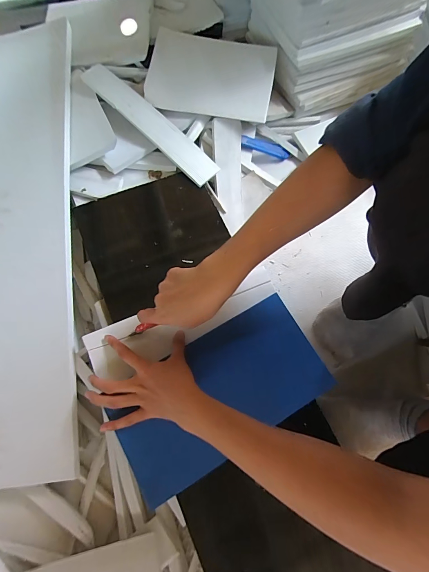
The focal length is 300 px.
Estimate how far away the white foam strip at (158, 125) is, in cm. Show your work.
Edge pixels: (89, 68), (211, 179)
Physical size ≈ 28.8 cm
Size in pixels = sqrt((211 - 89)^2 + (179 - 68)^2) = 165 px
Depth = focal length * physical size / size in pixels = 300 * 28.8 / 165 = 52.4 cm
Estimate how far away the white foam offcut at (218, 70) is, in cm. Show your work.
Edge pixels: (149, 66), (272, 87)
Physical size ≈ 22.8 cm
Size in pixels = sqrt((272 - 149)^2 + (87 - 66)^2) = 125 px
Depth = focal length * physical size / size in pixels = 300 * 22.8 / 125 = 54.7 cm
